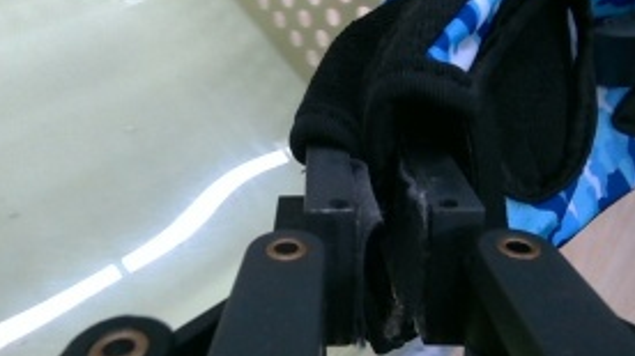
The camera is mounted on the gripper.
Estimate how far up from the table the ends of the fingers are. ~0.130 m
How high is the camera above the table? ~0.222 m
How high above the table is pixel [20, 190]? ~0.000 m
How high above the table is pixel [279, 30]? ~0.017 m
